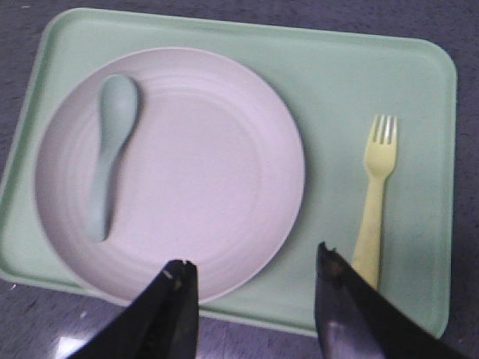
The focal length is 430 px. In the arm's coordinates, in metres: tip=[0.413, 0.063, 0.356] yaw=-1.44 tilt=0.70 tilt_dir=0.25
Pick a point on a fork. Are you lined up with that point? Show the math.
Fork: at (381, 152)
Going straight down, the gripper lands at: (288, 309)
Offset right in the picture: about 0.085 m
Offset up in the picture: about 0.125 m
Picture right, in the arm's axes = (cos(yaw), sin(yaw)) = (cos(-1.44), sin(-1.44)) = (0.130, -0.991)
Picture up, in the arm's axes = (-sin(yaw), cos(yaw)) = (0.991, 0.130)
Move = offset right * picture right + offset up * picture up = 0.085 * (0.130, -0.991) + 0.125 * (0.991, 0.130) = (0.135, -0.068) m
Goal = tip + move = (0.413, 0.063) + (0.135, -0.068) = (0.548, -0.005) m
Length of the move = sqrt(0.135^2 + (-0.068)^2) = 0.151 m
Lined up (within 0.02 m)? 0.151 >= 0.02, so no
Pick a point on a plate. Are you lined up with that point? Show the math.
Plate: at (209, 185)
Going straight down, the gripper lands at: (288, 309)
Offset right in the picture: about -0.062 m
Offset up in the picture: about 0.103 m
Picture right, in the arm's axes = (cos(yaw), sin(yaw)) = (cos(-1.44), sin(-1.44)) = (0.130, -0.991)
Picture up, in the arm's axes = (-sin(yaw), cos(yaw)) = (0.991, 0.130)
Move = offset right * picture right + offset up * picture up = -0.062 * (0.130, -0.991) + 0.103 * (0.991, 0.130) = (0.094, 0.075) m
Goal = tip + move = (0.413, 0.063) + (0.094, 0.075) = (0.507, 0.138) m
Length of the move = sqrt(0.094^2 + 0.075^2) = 0.120 m
Lined up (within 0.02 m)? 0.120 >= 0.02, so no
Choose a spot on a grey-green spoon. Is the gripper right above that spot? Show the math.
Grey-green spoon: at (119, 95)
Going straight down, the gripper lands at: (288, 309)
Offset right in the picture: about -0.140 m
Offset up in the picture: about 0.185 m
Picture right, in the arm's axes = (cos(yaw), sin(yaw)) = (cos(-1.44), sin(-1.44)) = (0.130, -0.991)
Picture up, in the arm's axes = (-sin(yaw), cos(yaw)) = (0.991, 0.130)
Move = offset right * picture right + offset up * picture up = -0.140 * (0.130, -0.991) + 0.185 * (0.991, 0.130) = (0.165, 0.163) m
Goal = tip + move = (0.413, 0.063) + (0.165, 0.163) = (0.578, 0.226) m
Length of the move = sqrt(0.165^2 + 0.163^2) = 0.232 m
Lined up (within 0.02 m)? 0.232 >= 0.02, so no
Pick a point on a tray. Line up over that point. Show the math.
Tray: at (335, 80)
Going straight down, the gripper lands at: (288, 309)
Offset right in the picture: about 0.053 m
Offset up in the picture: about 0.196 m
Picture right, in the arm's axes = (cos(yaw), sin(yaw)) = (cos(-1.44), sin(-1.44)) = (0.130, -0.991)
Picture up, in the arm's axes = (-sin(yaw), cos(yaw)) = (0.991, 0.130)
Move = offset right * picture right + offset up * picture up = 0.053 * (0.130, -0.991) + 0.196 * (0.991, 0.130) = (0.201, -0.027) m
Goal = tip + move = (0.413, 0.063) + (0.201, -0.027) = (0.614, 0.036) m
Length of the move = sqrt(0.201^2 + (-0.027)^2) = 0.203 m
Already lined up (within 0.02 m)? 0.203 >= 0.02, so no
